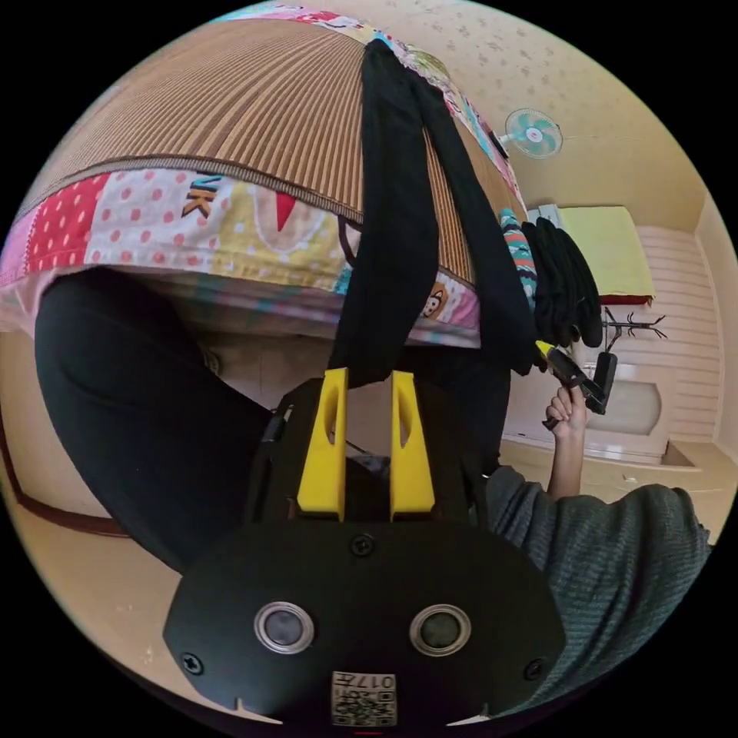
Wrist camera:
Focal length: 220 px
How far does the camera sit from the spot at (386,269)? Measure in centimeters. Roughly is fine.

20cm

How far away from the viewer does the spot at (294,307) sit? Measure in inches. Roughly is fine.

9in

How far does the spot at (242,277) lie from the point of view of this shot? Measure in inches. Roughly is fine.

6in

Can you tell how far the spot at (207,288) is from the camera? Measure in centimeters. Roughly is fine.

15cm

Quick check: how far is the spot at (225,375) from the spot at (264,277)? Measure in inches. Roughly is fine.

26in

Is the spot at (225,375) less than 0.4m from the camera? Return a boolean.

false

